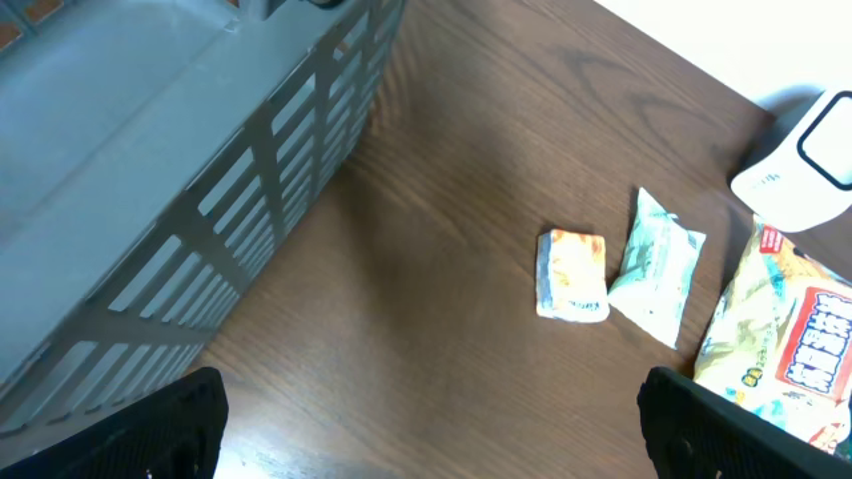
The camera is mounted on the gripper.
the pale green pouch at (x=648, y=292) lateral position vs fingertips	Right by 18.6 cm.
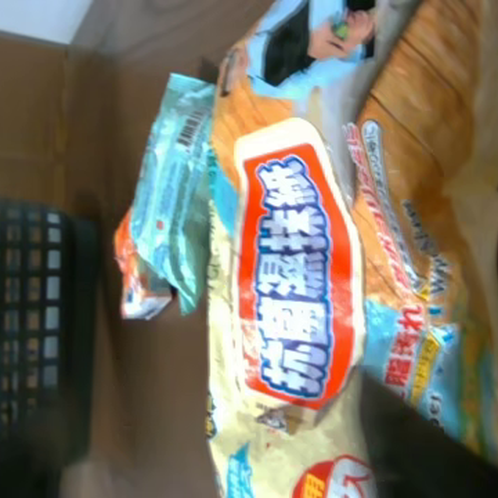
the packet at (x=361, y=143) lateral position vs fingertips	Right by 3.8 cm.
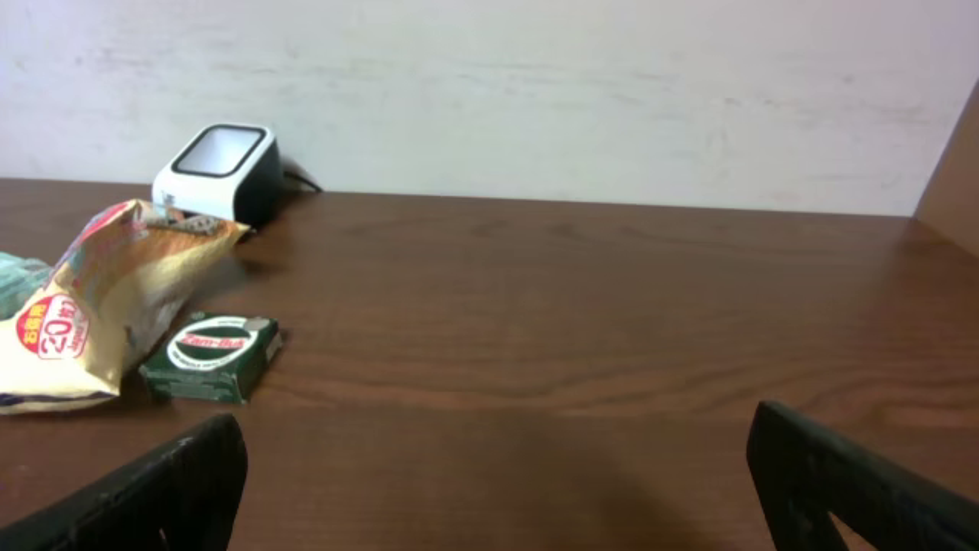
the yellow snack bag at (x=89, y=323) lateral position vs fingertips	Left by 22.8 cm.
